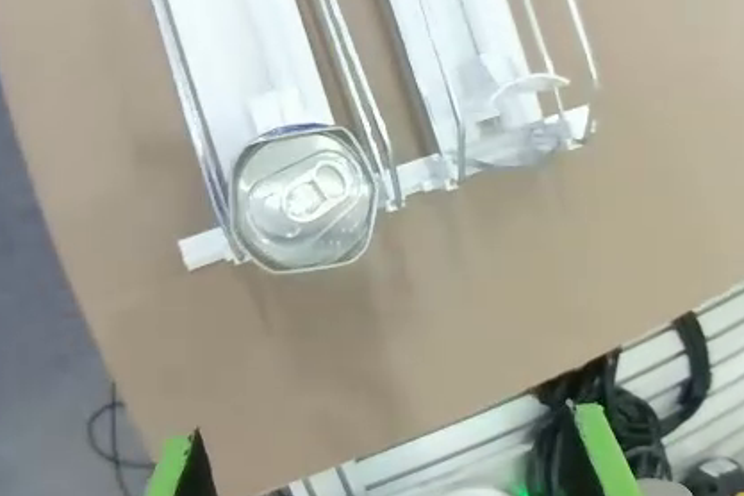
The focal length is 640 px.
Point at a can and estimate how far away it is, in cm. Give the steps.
Location: (305, 188)
Edges: (231, 198), (377, 198)
Size in the image = 377 − 231 = 146 px
Physical size ≈ 4.9 cm
Distance = focal length × physical size ÷ size in the image = 640 × 4.9 ÷ 146 = 21.5 cm
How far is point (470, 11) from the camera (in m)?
0.344
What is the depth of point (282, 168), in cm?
21.1
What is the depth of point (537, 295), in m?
0.385
